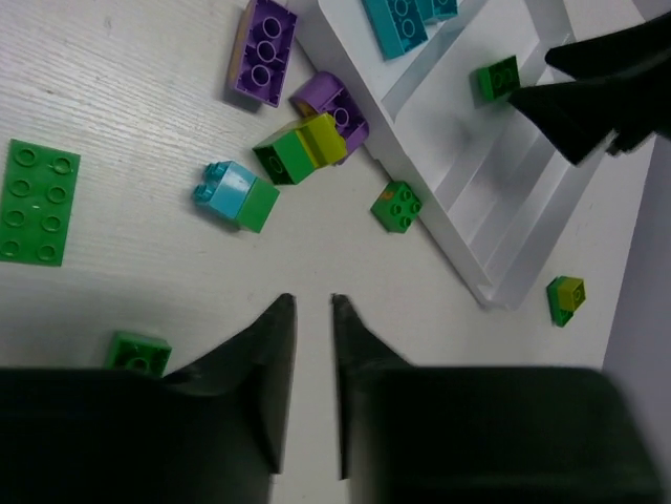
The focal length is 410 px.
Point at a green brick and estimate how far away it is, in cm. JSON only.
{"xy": [40, 175], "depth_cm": 21.6}
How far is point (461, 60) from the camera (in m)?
0.388
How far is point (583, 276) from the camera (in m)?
0.592
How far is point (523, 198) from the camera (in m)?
0.431
